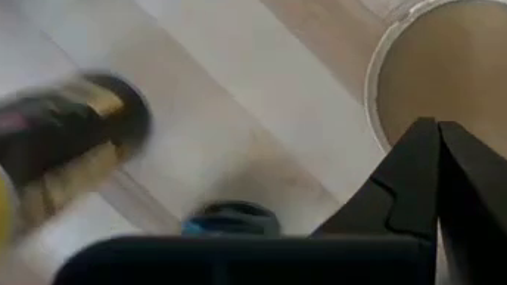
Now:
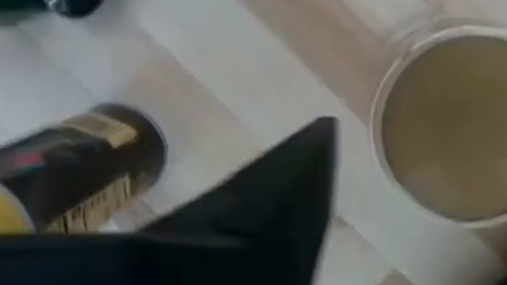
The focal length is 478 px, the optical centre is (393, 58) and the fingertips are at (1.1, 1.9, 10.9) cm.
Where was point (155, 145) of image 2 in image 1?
[138, 114]
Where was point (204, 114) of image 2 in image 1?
[191, 85]
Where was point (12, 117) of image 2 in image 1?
out of view
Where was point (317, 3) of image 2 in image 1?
out of view
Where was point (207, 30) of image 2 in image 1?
out of view
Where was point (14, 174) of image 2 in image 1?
out of view
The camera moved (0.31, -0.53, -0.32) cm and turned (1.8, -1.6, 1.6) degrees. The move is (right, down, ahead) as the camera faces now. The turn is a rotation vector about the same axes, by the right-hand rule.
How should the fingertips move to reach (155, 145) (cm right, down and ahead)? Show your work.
Same point in image 1: (138, 114)
Lens distortion: small
Without the rotation = (138, 114) rotated by (-1.8, 1.6, -1.6) degrees = (156, 135)
Shift in y = 135 − 145 = -10 px
Pixels from centre = 135 − 58 = 77 px
Depth = (focal length × move down − pixels from centre × move ahead) / shift = (478 × (-0.53) − 77 × (-0.32)) / (-10) = (-253.34 − (-24.64)) / (-10) = -228.7 / (-10) = 22.9 cm
Right of the camera = (x − centre x) × depth / focal length = (155 − 393) × 22.9 / 478 = -11.4 cm
Down from the camera = (y − centre y) × depth / focal length = (145 − 58) × 22.9 / 478 = 4.2 cm
From the fingertips = (right, down, depth) − fingertips = (-11.4, 4.2, 22.9) − (1.1, 1.9, 10.9) = (-12.5, 2.3, 12.0) cm
Would the fingertips close on that exact spot? no
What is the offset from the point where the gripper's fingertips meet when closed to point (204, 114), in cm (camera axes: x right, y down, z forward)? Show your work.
Same point in image 1: (191, 85)
Lens distortion: small
Without the rotation = (191, 85) rotated by (-1.8, 1.6, -1.6) degrees = (207, 105)
Shift in y = 105 − 114 = -9 px, too small to triangulate
Depth by eye ≈ 24.2 cm
Right of the camera = (x − centre x) × depth / focal length = (204 − 393) × 24.2 / 478 = -9.6 cm
Down from the camera = (y − centre y) × depth / focal length = (114 − 58) × 24.2 / 478 = 2.8 cm
From the fingertips = (right, down, depth) − fingertips = (-9.6, 2.8, 24.2) − (1.1, 1.9, 10.9) = (-10.7, 0.9, 13.3) cm
Would the fingertips close on that exact spot? no
